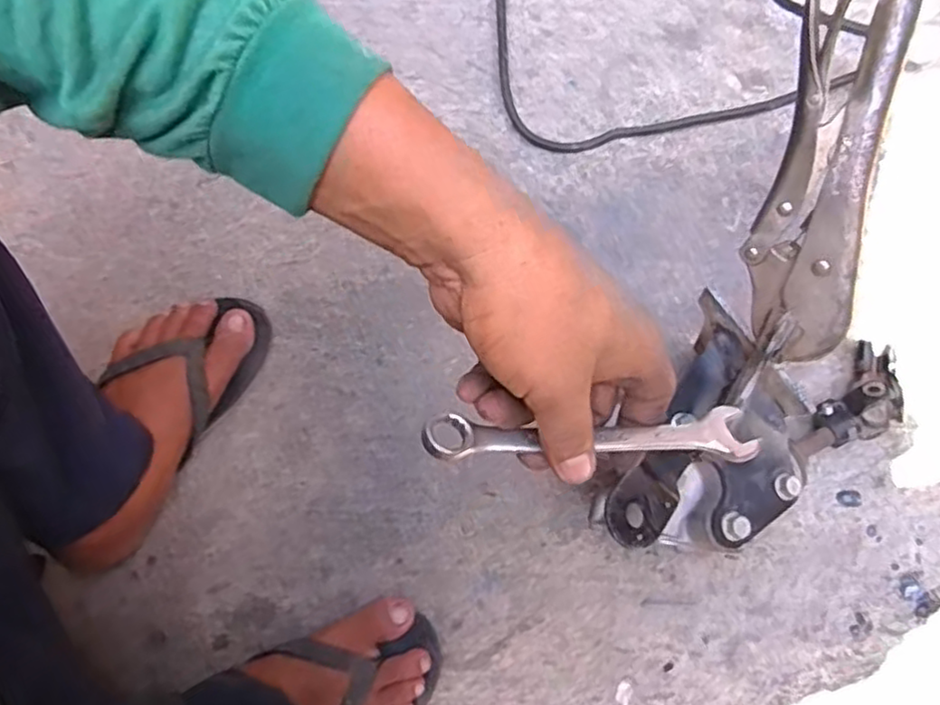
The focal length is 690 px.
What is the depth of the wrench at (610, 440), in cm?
31.5
